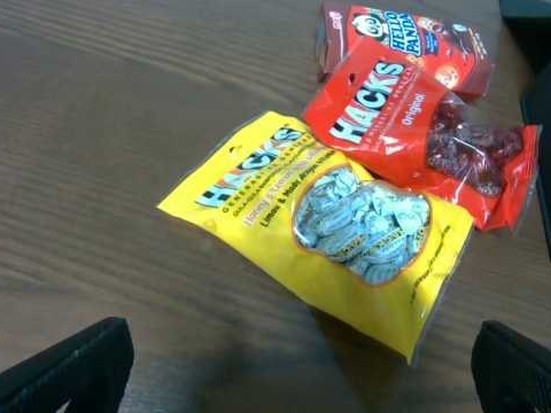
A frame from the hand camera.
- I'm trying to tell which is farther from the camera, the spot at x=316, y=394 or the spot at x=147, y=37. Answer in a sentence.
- That would be the spot at x=147, y=37.
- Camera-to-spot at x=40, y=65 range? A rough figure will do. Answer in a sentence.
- The depth is 289 millimetres.
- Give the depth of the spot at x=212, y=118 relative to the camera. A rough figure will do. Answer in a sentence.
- Its depth is about 277 millimetres.
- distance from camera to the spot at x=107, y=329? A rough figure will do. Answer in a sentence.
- It's 88 millimetres away.
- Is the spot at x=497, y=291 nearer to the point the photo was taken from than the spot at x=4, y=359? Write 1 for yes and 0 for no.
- 0
